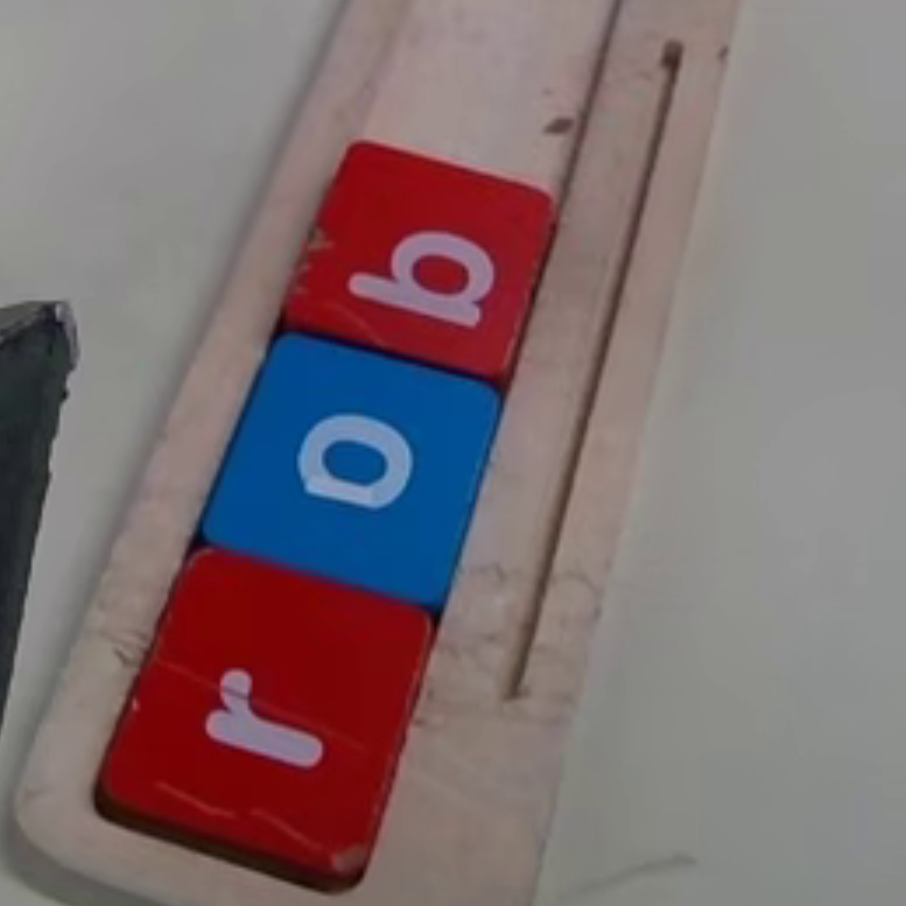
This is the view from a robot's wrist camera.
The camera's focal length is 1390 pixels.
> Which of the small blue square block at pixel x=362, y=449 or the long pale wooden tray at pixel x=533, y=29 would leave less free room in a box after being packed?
The long pale wooden tray
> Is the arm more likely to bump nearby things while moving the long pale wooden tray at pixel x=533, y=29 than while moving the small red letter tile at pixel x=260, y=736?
Yes
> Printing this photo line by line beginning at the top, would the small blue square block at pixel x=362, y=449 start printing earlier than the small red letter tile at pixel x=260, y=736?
Yes
